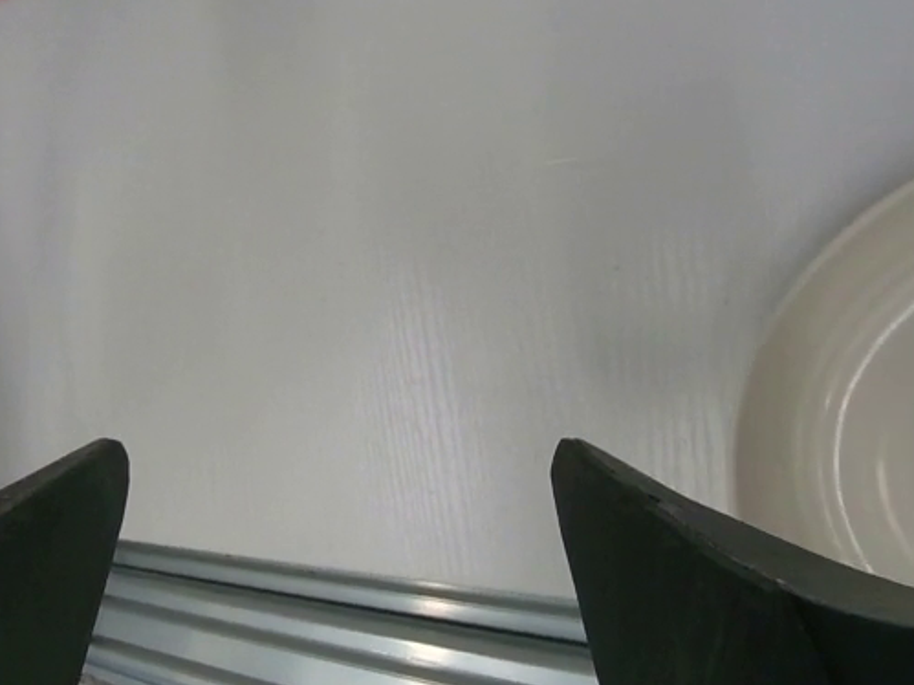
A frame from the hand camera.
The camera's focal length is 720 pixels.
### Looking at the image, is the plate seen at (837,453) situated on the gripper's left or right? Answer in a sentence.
Aligning the TCP with the plate requires a shift to the right.

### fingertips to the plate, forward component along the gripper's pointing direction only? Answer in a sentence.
Only counting the approach direction, the plate is forward of the fingertip plane by 1.6 inches.

